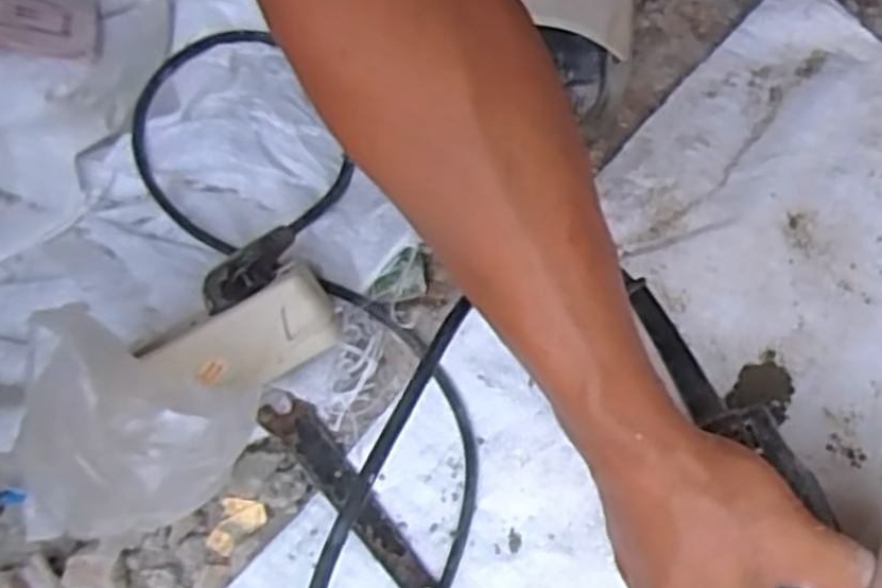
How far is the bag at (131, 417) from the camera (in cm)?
34.0
